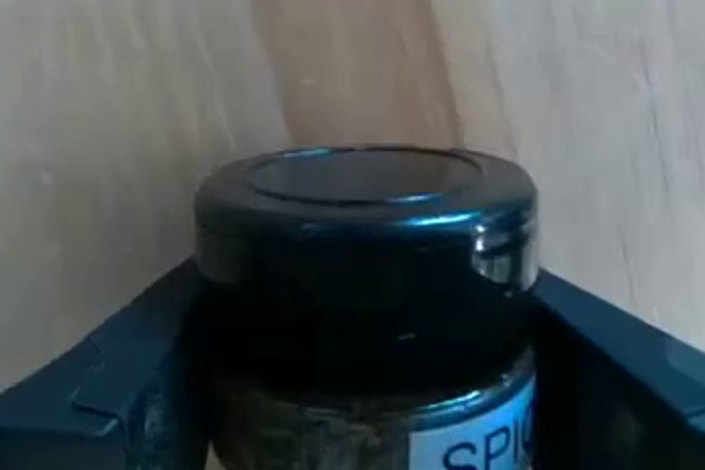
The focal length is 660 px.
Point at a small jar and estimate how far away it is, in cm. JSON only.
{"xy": [368, 268], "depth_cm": 7.2}
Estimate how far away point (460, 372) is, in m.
0.075
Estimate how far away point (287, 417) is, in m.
0.075
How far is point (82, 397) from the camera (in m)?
0.061
